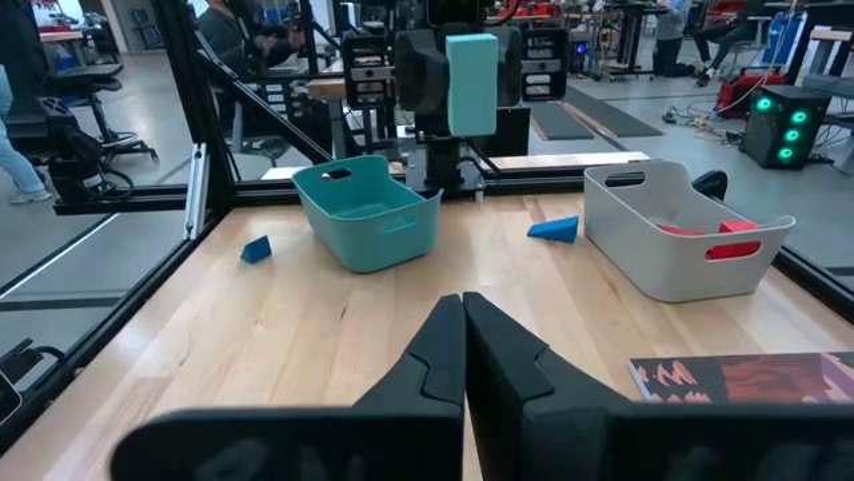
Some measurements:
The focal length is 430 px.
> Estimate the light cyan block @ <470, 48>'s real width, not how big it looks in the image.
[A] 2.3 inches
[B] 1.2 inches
B
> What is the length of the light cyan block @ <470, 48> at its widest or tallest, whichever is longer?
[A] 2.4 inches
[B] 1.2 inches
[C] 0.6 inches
A
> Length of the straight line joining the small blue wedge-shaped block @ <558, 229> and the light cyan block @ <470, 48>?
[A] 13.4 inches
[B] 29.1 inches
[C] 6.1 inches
A
